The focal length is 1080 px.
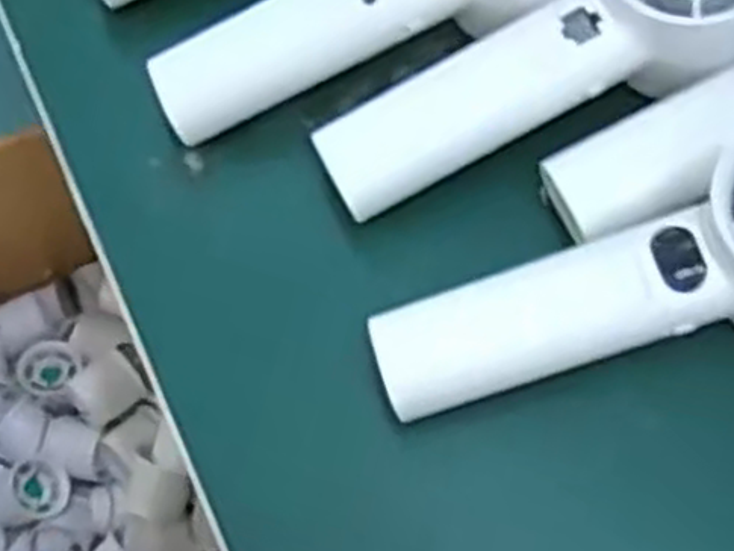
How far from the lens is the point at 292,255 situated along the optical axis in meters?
0.366

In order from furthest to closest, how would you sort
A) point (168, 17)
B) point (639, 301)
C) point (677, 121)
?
1. point (168, 17)
2. point (677, 121)
3. point (639, 301)

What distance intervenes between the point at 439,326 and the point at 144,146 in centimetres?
13.0

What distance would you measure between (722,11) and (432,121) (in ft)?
0.306

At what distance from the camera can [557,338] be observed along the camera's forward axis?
317 mm

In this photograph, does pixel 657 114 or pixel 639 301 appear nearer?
pixel 639 301

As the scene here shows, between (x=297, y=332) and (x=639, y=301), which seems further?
(x=297, y=332)

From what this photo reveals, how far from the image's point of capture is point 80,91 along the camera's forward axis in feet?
1.281

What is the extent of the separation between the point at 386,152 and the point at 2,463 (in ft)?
2.362

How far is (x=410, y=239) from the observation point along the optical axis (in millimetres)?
360

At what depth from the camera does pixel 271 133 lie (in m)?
0.379

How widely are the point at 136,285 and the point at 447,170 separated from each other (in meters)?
0.111

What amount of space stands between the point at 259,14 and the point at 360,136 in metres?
0.057

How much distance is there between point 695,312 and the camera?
0.310 m

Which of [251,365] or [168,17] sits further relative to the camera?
[168,17]

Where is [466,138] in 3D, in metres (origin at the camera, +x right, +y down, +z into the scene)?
(0.032, -0.044, 0.351)

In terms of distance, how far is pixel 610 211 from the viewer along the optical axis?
335 mm

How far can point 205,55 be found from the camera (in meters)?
0.364

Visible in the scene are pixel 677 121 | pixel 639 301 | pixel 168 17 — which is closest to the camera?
pixel 639 301

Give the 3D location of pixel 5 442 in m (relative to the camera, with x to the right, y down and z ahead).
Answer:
(-0.325, 0.150, 0.958)

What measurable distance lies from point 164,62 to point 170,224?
0.055 m

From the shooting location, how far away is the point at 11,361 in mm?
1003

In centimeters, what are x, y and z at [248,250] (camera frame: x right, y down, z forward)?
(-4.0, -0.8, 36.9)
